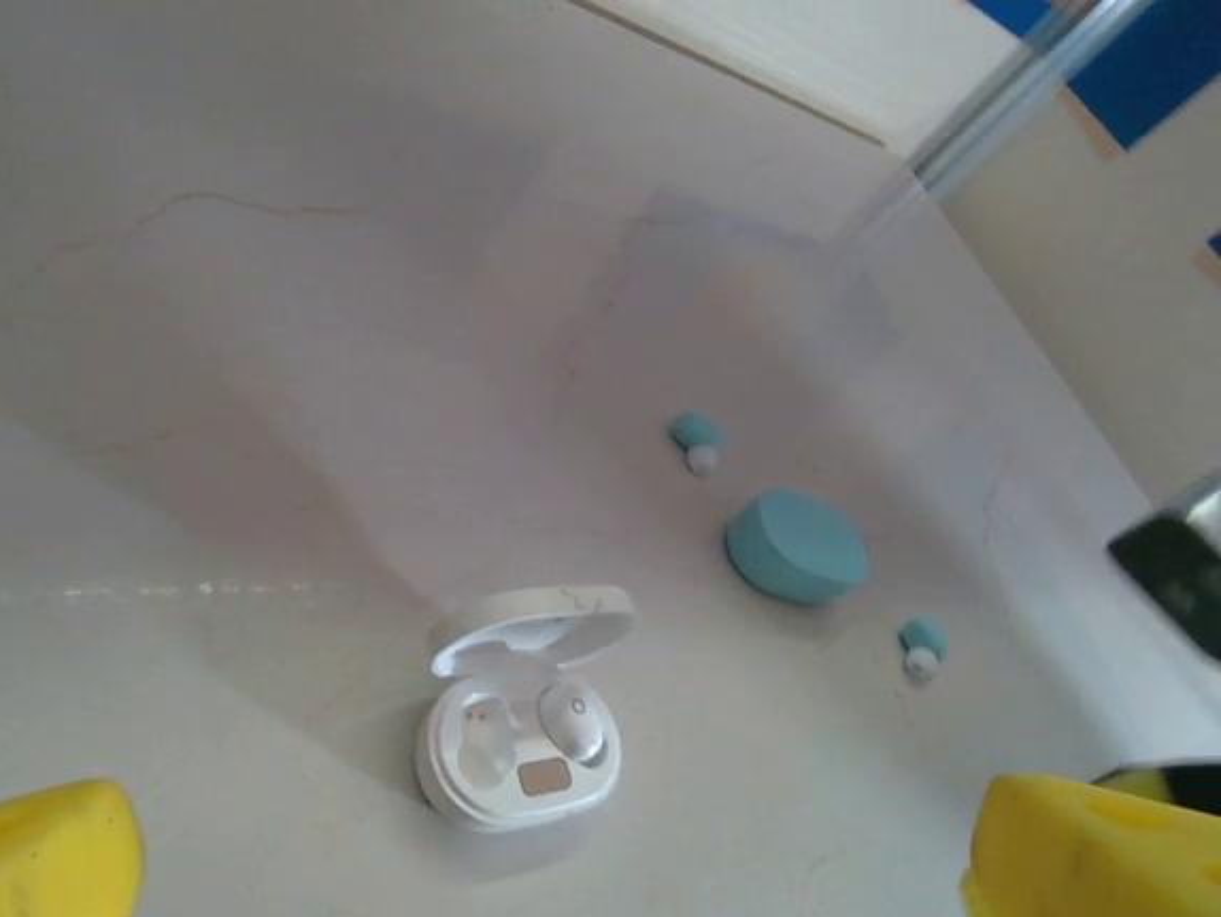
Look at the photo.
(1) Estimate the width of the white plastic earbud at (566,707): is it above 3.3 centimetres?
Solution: no
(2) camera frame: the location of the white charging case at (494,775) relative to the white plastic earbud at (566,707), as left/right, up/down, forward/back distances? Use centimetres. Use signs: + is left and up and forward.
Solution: +1.9, -1.4, -1.5
